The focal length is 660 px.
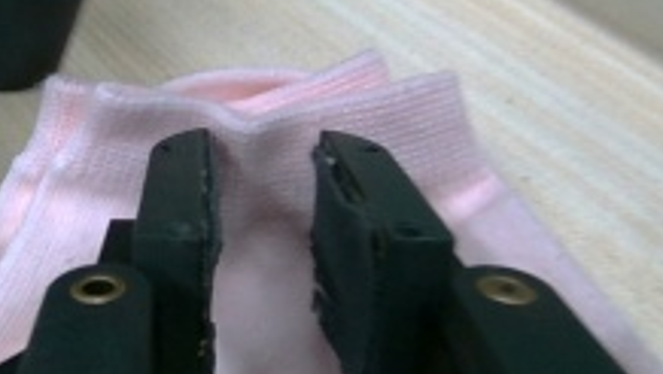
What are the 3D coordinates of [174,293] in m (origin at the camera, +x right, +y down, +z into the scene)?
(-0.017, 0.012, 0.070)

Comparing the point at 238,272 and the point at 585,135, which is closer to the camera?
the point at 238,272

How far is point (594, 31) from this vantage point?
0.155 meters

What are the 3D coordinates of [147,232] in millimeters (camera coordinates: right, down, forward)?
(-20, 5, 70)

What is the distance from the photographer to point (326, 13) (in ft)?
0.524

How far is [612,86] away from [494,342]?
10.2cm

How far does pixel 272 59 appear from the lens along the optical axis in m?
0.156

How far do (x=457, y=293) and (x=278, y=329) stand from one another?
0.145 feet

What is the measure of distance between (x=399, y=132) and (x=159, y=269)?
5.2 centimetres

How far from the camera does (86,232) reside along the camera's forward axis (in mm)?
109

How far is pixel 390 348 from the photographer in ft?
0.245

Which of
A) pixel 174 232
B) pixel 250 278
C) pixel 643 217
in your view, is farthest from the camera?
pixel 643 217

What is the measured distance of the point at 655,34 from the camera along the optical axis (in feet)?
0.505

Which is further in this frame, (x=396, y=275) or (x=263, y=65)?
(x=263, y=65)

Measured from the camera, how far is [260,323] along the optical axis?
0.108 metres

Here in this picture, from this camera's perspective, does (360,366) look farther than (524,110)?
No

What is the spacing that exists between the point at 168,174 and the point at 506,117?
0.286ft

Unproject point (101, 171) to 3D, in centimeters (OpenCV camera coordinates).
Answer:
(-3.8, -0.2, 10.6)

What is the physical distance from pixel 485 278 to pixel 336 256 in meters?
0.018

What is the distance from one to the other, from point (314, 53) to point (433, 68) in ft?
0.088

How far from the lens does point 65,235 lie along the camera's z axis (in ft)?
0.359

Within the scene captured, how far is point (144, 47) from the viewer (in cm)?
15.9

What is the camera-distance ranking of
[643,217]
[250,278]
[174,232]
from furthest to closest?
[643,217] > [250,278] > [174,232]
